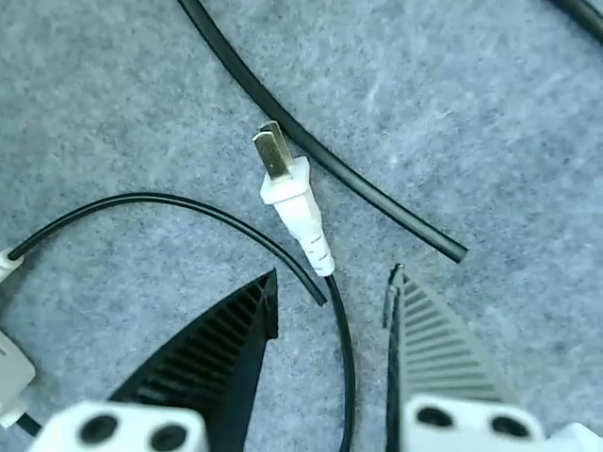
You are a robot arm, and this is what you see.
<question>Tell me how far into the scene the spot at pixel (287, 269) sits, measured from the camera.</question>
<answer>6 in.</answer>
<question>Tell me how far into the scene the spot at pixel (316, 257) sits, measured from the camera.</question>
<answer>6 in.</answer>
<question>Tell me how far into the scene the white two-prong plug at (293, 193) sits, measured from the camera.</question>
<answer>5 in.</answer>
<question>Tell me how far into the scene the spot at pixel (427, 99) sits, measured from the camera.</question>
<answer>5 in.</answer>
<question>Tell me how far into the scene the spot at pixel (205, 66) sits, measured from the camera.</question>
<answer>5 in.</answer>
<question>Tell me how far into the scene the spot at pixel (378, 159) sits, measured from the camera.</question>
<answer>5 in.</answer>
